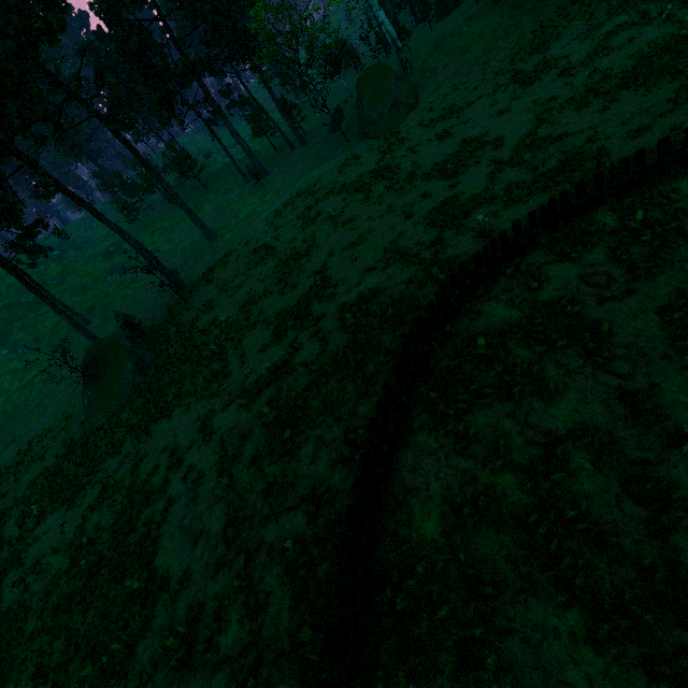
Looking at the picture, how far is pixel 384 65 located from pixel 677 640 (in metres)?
43.6

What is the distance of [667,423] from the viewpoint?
803 centimetres

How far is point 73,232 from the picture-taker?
72.6 m

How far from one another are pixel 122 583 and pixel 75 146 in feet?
287

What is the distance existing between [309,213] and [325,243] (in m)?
7.75

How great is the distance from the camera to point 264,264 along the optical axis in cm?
2725

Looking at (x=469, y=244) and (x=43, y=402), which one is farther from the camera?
(x=43, y=402)

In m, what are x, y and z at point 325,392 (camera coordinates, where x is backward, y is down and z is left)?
(-11.34, 1.61, 0.62)

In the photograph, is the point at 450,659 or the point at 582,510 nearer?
the point at 450,659

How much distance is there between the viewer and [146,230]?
59.4 metres

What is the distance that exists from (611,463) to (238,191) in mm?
56726

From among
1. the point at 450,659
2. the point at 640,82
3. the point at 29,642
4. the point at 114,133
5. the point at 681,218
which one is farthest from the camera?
the point at 114,133

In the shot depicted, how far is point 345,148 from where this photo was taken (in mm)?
39500

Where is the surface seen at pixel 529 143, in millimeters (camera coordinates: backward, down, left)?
(-17688, -10308, -9535)

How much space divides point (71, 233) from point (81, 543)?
2851 inches

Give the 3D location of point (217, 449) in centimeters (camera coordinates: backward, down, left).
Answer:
(-1259, 387, 462)

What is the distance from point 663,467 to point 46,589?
21.9 metres

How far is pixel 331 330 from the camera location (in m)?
13.5

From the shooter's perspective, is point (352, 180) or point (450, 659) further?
point (352, 180)

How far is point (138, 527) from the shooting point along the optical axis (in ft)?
45.3

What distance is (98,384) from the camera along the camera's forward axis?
25625 millimetres

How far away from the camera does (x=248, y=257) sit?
3111cm

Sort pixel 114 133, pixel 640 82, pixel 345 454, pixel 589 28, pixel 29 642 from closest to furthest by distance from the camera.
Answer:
1. pixel 345 454
2. pixel 29 642
3. pixel 640 82
4. pixel 589 28
5. pixel 114 133
